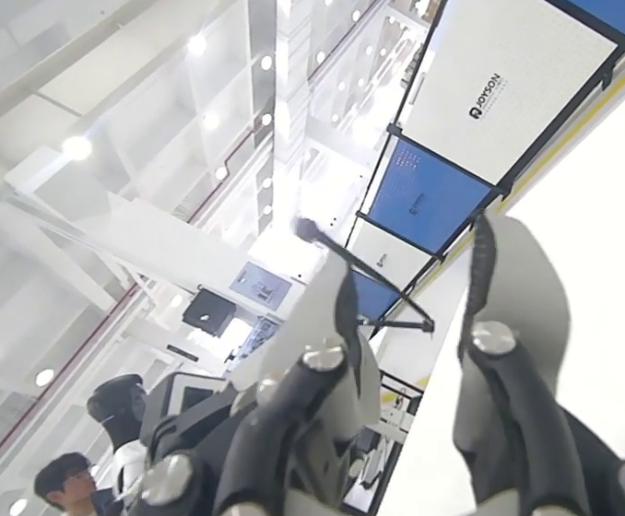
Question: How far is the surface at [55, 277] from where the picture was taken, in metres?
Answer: About 6.945 metres.

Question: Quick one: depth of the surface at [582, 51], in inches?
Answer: About 79.0 inches.

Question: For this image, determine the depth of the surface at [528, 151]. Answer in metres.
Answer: About 2.712 metres.

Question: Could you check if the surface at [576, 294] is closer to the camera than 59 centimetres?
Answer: Yes.

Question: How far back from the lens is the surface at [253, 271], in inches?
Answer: About 217.4 inches.

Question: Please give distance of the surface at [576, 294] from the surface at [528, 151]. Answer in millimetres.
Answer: About 2862 millimetres.

